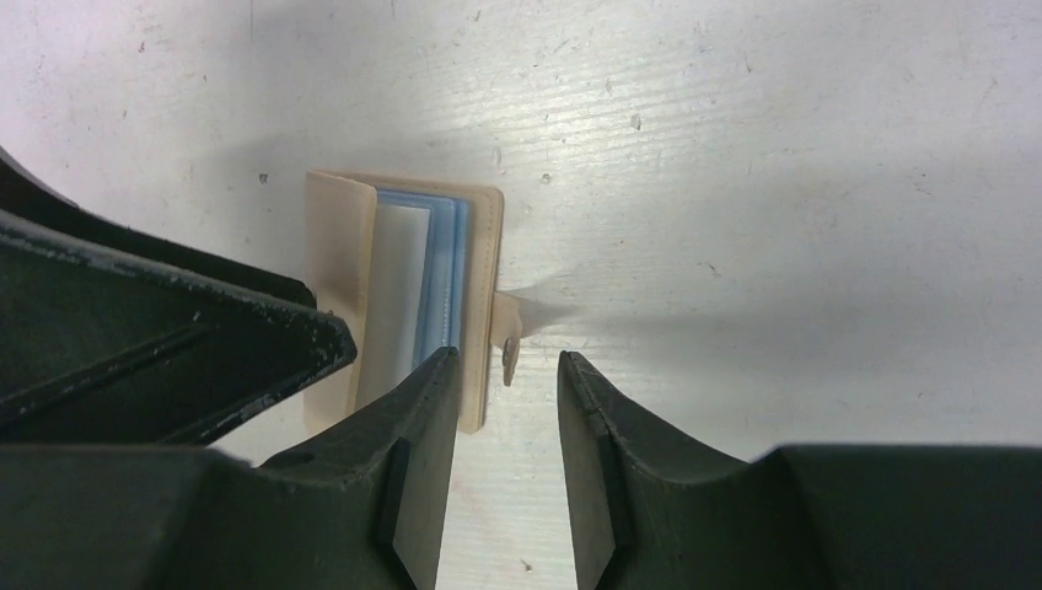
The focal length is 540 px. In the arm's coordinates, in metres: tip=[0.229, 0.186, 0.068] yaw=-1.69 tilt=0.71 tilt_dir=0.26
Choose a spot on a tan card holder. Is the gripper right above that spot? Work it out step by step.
Tan card holder: pixel (342, 208)
Where the gripper would land: (560, 306)
Offset right in the picture ≈ -0.083 m
Offset up in the picture ≈ 0.038 m
Picture right, in the arm's axes = (cos(yaw), sin(yaw)) = (cos(-1.69), sin(-1.69)) = (-0.119, -0.993)
Picture up, in the arm's axes = (-sin(yaw), cos(yaw)) = (0.993, -0.119)
Move = offset right × picture right + offset up × picture up = -0.083 × (-0.119, -0.993) + 0.038 × (0.993, -0.119) = (0.048, 0.078) m
Target = tip + move = (0.229, 0.186) + (0.048, 0.078) = (0.277, 0.264) m
Length of the move = √(0.048² + 0.078²) = 0.092 m
Lined up (within 0.02 m)? 0.092 ≥ 0.02, so no
